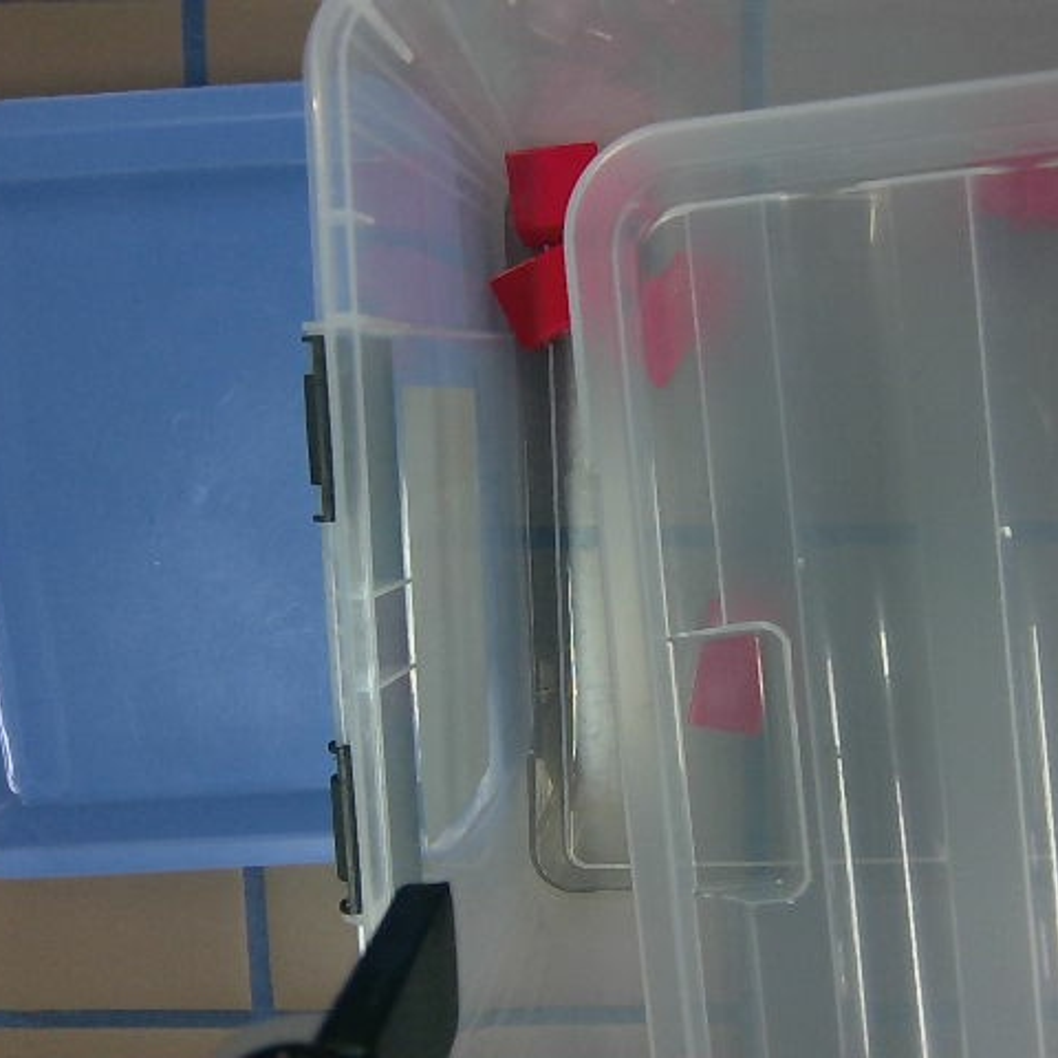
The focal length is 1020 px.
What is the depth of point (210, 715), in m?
0.472
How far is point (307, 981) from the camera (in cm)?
49.2
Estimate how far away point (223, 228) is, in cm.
44.0
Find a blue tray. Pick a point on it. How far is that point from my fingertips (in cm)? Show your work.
Where the fingertips would meet: pixel (759, 899), depth ≈ 16.0 cm
Blue tray: pixel (153, 715), depth ≈ 47.2 cm
Ahead = object depth - fingertip depth = 47.2 - 16.0 = 31.2 cm
Right of the fingertips ≈ -25.6 cm
Down from the fingertips ≈ 2.7 cm
Distance = √(ahead² + right² + down²) = √(31.2² + (-25.6)² + 2.7²) = 40.4 cm
